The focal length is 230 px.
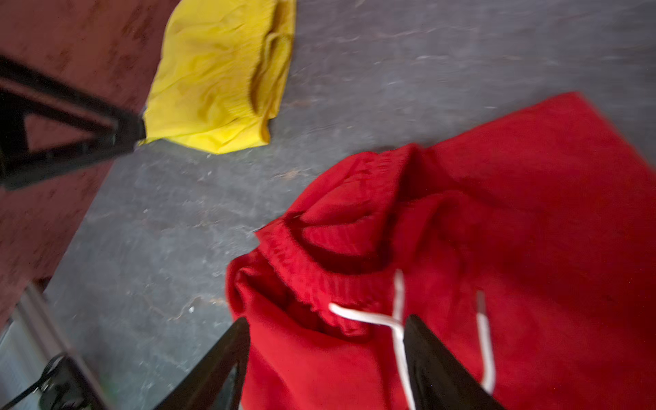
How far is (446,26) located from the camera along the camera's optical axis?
28.2cm

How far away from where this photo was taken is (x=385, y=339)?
165mm

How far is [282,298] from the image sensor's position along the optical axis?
0.197 m

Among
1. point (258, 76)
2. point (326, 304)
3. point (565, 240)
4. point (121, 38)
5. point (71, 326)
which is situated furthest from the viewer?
point (121, 38)

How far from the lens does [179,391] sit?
0.199 feet

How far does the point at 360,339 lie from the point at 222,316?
0.665ft

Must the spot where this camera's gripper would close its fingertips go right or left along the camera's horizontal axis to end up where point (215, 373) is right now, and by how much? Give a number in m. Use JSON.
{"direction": "left", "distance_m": 0.030}

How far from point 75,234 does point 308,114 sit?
50.3 cm

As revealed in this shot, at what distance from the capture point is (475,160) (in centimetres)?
22.4

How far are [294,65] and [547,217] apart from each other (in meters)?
0.351

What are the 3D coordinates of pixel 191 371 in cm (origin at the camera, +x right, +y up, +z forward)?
(-3.8, -4.7, 6.7)

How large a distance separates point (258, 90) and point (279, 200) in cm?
15.6

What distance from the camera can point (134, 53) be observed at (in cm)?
48.5

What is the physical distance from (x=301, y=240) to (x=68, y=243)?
0.538m

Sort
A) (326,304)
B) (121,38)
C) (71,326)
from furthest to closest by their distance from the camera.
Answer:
(121,38) → (71,326) → (326,304)

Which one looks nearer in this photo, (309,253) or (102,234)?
(309,253)

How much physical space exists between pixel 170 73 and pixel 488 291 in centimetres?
53.3

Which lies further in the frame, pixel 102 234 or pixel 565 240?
pixel 102 234

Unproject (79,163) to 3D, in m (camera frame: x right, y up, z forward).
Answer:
(-0.136, 0.019, 0.129)

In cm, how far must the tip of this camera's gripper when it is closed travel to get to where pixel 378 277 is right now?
7.6

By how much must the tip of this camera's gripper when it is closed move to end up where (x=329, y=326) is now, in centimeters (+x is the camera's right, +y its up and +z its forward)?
(0.6, -3.9, 8.0)

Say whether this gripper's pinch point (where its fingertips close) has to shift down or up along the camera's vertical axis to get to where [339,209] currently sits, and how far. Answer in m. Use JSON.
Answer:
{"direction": "up", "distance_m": 0.041}

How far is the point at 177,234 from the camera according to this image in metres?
0.350

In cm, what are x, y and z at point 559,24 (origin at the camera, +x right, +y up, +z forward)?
(24.4, 16.9, 23.8)

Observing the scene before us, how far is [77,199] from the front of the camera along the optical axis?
450mm

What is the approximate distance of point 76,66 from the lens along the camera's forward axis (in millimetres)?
420

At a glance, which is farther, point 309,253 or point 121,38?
point 121,38
